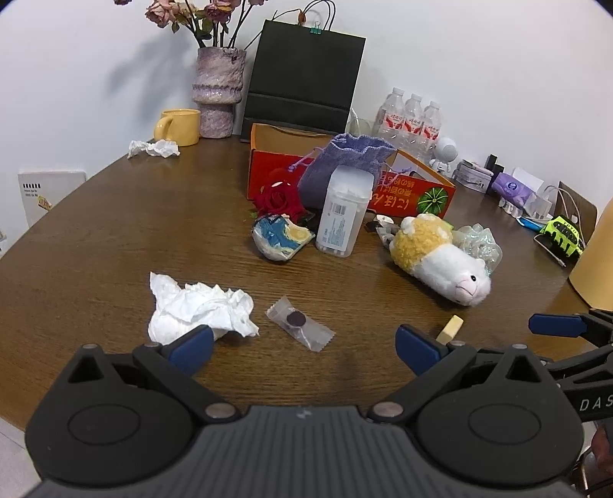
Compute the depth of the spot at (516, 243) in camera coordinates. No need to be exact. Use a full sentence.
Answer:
The spot at (516, 243) sits 19 inches from the camera.
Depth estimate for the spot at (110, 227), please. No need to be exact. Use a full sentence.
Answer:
From the lens, the spot at (110, 227) is about 11 inches away.
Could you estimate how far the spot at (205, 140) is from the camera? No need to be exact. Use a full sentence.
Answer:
The camera's distance to the spot at (205, 140) comes out to 25 inches.
